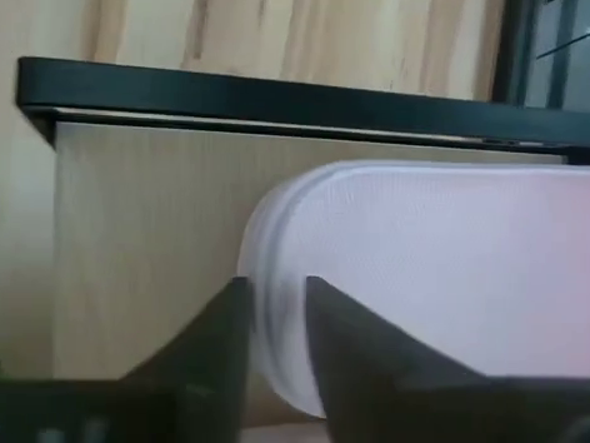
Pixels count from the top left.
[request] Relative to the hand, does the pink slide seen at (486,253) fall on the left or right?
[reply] Right, I think.
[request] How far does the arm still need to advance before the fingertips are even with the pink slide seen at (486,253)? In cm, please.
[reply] Something like 1.0 cm.
